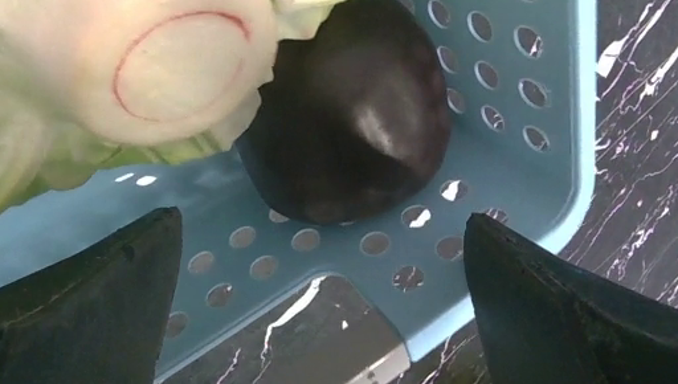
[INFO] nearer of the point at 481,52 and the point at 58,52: The point at 58,52
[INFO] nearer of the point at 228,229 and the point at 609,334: The point at 609,334
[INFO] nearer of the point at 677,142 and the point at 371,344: The point at 371,344
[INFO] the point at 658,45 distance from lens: 286 millimetres
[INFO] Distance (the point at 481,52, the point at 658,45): 193 millimetres
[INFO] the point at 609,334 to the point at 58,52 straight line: 79 millimetres
